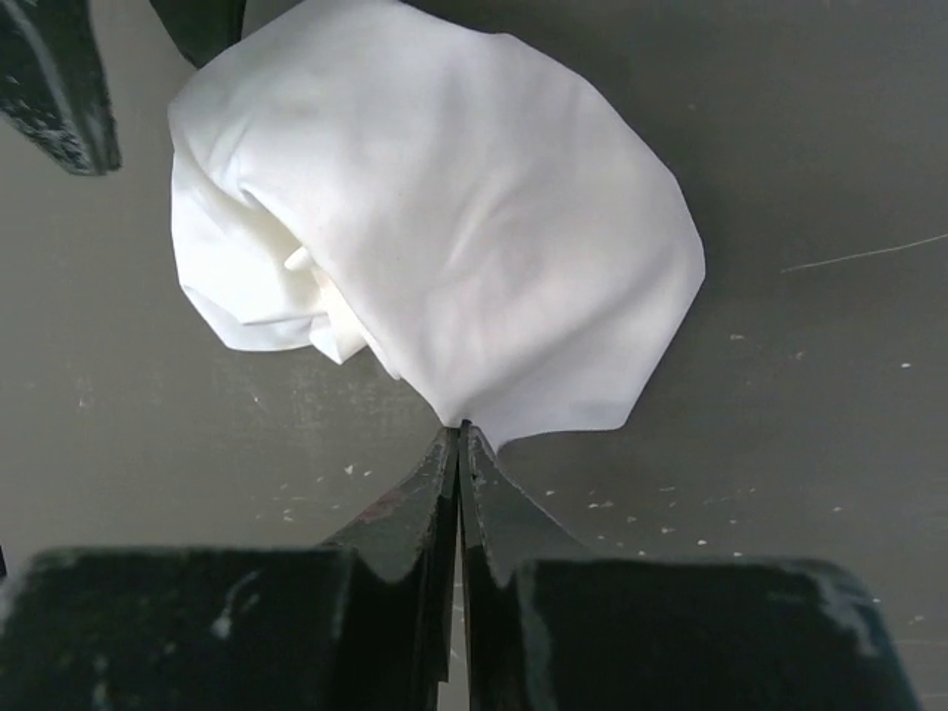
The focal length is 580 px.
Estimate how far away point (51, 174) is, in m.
0.174
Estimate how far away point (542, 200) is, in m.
0.127
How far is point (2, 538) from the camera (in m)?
0.208
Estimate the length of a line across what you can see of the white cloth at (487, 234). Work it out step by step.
Actual size ≈ 12.6 cm
Edge pixels: (169, 116), (686, 309)
Size in the image = √((686 - 169)² + (309 - 116)²) = 552 px
